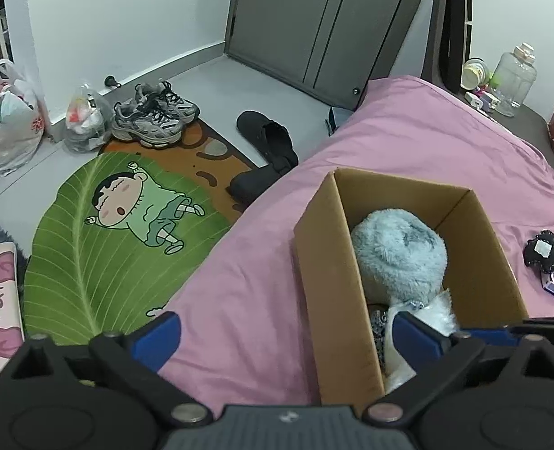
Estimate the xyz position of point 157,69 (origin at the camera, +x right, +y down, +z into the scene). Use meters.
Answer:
(-0.478, -0.621, 1.172)

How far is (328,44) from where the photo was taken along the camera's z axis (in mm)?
1198

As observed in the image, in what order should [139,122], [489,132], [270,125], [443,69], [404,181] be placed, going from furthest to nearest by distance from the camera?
[270,125]
[139,122]
[443,69]
[489,132]
[404,181]

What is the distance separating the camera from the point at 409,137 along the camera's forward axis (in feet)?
1.523

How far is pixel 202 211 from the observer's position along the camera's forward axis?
0.889 m

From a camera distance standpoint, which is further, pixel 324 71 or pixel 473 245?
pixel 324 71

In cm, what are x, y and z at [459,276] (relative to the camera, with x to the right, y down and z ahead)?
(17.9, 5.0, 29.2)

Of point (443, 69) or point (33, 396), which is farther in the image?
point (443, 69)

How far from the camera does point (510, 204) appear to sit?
1.407 ft

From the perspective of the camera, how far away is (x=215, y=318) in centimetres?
25.9

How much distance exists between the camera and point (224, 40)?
1420 mm

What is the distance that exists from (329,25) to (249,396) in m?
1.312

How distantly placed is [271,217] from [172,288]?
49.2 cm

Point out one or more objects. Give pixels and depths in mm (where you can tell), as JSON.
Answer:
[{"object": "clear bag", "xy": [436, 318]}, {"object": "box wall", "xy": [337, 295], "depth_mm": 218}]

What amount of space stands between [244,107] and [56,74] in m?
0.708

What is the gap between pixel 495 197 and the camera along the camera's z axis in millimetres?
430

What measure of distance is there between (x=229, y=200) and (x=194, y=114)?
0.355 metres

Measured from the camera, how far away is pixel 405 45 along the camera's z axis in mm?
1027
